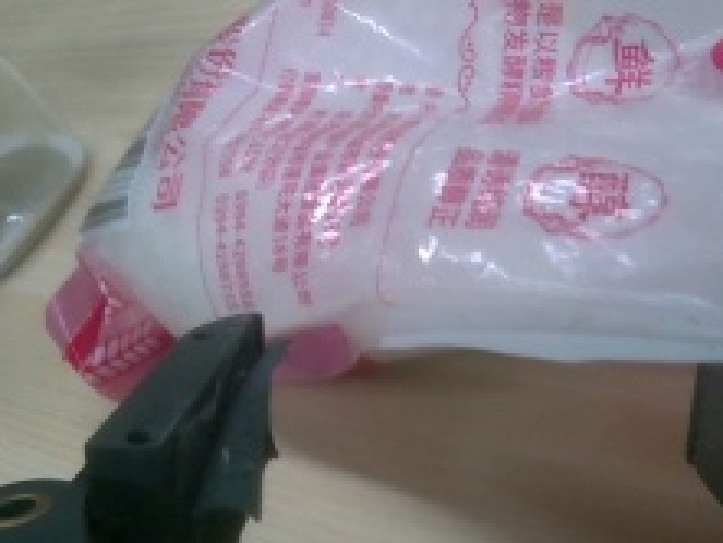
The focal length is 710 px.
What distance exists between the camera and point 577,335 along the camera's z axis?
0.082 m

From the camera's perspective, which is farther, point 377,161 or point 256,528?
point 256,528

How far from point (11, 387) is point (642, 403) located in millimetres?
169

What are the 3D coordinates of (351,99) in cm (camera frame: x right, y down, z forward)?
(-0.2, -3.4, 14.4)

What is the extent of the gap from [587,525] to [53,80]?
0.279 meters

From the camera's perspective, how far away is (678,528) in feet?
0.396

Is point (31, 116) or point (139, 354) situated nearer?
point (139, 354)

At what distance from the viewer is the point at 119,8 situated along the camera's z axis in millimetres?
330

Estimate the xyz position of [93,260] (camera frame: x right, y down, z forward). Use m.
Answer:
(-0.059, -0.002, 0.163)

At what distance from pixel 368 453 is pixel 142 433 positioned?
8.8 centimetres

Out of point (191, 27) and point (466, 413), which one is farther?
point (191, 27)

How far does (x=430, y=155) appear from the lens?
4.57 inches

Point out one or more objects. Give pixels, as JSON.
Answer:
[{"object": "bag", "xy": [636, 165]}]

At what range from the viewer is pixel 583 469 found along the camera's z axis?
133mm

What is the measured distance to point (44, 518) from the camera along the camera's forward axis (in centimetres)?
6.5

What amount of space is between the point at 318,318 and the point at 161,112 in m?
0.070

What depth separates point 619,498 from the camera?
0.127m

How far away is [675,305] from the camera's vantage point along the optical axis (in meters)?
0.080
